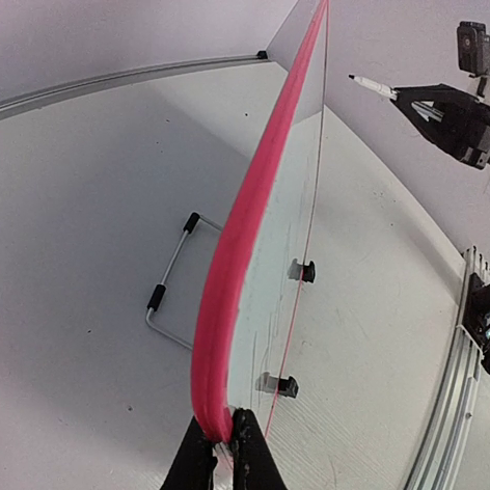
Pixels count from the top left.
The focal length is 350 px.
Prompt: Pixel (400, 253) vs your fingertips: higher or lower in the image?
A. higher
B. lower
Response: A

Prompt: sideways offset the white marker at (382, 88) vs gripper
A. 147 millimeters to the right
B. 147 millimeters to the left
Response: A

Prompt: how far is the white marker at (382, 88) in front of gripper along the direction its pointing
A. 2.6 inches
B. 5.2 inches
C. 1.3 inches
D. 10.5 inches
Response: D

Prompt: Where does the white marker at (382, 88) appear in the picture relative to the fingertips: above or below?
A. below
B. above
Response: B

